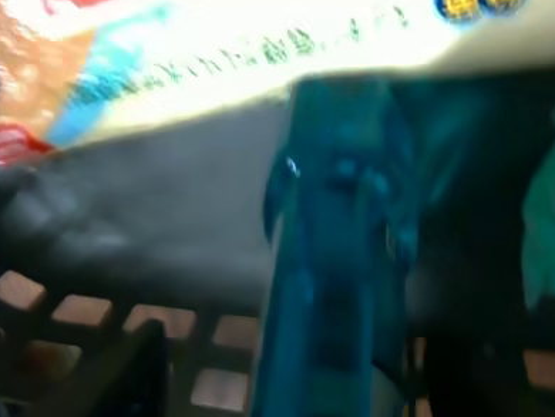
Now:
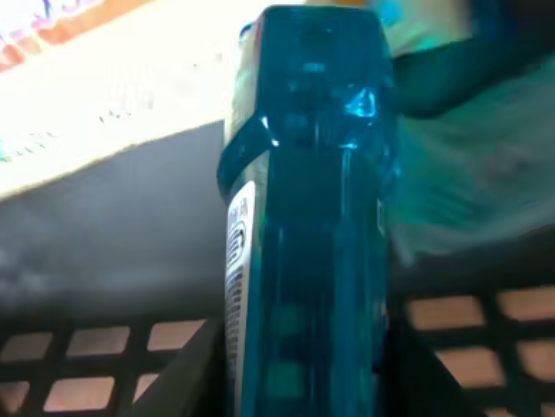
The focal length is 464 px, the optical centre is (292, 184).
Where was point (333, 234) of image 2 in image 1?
moved
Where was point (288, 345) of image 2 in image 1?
moved
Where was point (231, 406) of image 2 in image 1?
on the gripper
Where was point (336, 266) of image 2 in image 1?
moved
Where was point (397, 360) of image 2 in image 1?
on the gripper
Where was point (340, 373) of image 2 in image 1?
moved
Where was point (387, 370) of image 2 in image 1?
on the gripper
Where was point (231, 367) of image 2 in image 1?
on the gripper
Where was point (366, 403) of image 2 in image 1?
on the gripper
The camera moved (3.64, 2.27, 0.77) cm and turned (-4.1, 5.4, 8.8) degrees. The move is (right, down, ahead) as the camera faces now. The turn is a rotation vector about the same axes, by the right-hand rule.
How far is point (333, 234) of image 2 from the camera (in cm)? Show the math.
Match in image 1: it moved, so can't triangulate
Depth by eye ≈ 7.5 cm
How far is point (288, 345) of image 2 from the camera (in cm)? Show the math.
Match in image 1: it moved, so can't triangulate
Depth by eye ≈ 6.9 cm
